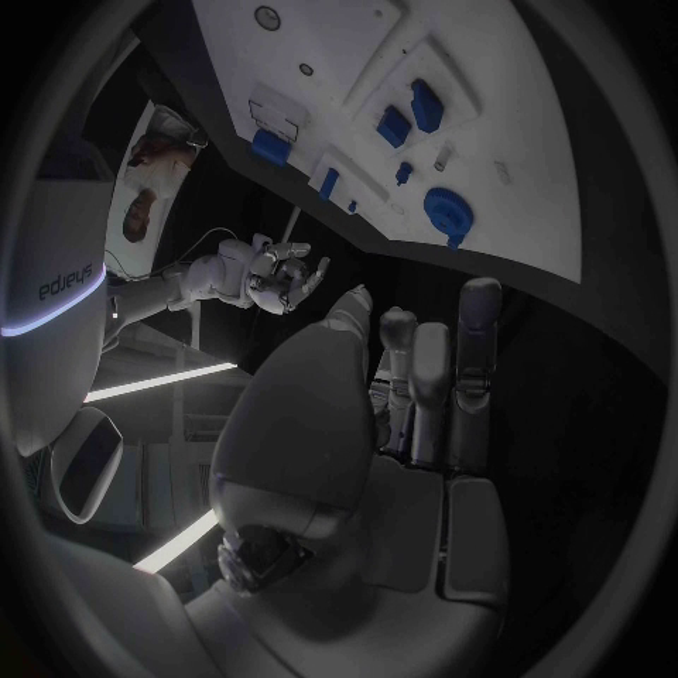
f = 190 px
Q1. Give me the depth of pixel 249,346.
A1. about 157.7 cm

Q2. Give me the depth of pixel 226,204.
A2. about 115.1 cm

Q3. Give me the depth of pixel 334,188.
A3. about 29.4 cm

